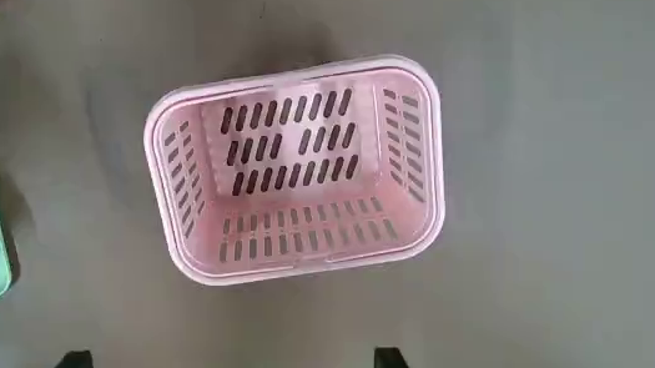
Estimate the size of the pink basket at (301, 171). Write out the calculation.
Actual span: about 27.3 cm
Opposite edges: (155, 193), (440, 150)
Apparent span = sqrt((440 - 155)^2 + (193 - 150)^2) = 288 px
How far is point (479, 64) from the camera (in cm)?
57.1
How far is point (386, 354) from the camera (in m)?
0.133
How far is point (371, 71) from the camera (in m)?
0.430
